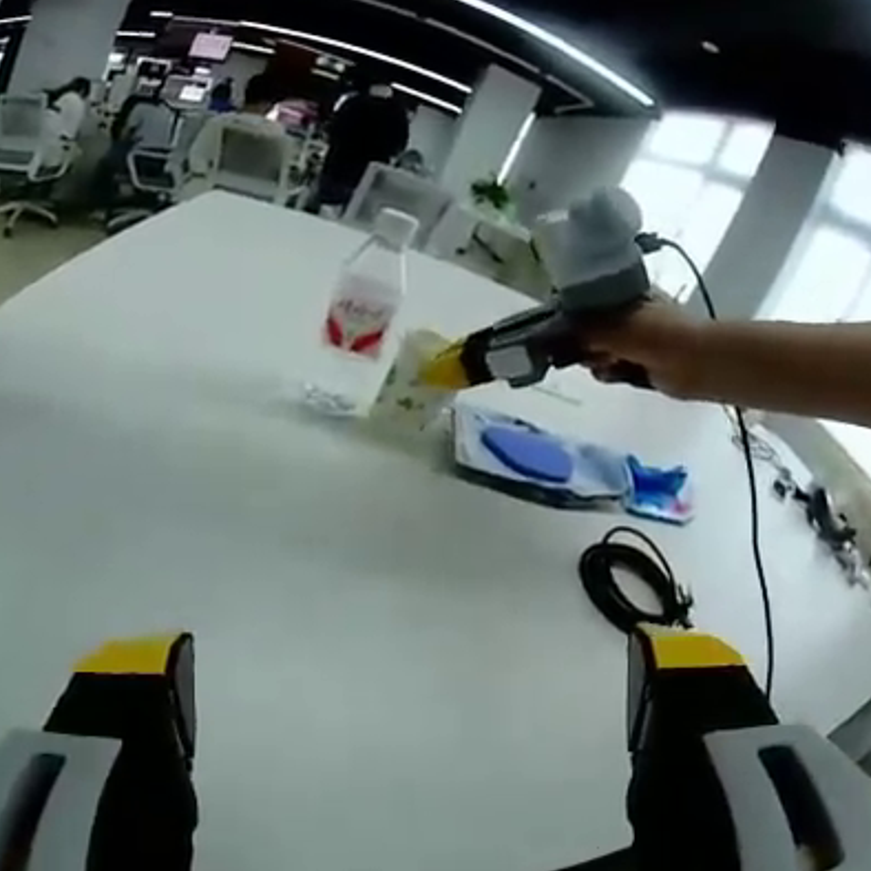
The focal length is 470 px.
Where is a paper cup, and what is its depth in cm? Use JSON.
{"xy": [407, 403], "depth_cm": 38.4}
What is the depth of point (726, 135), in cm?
249.2
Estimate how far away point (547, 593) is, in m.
0.325
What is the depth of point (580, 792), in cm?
19.6
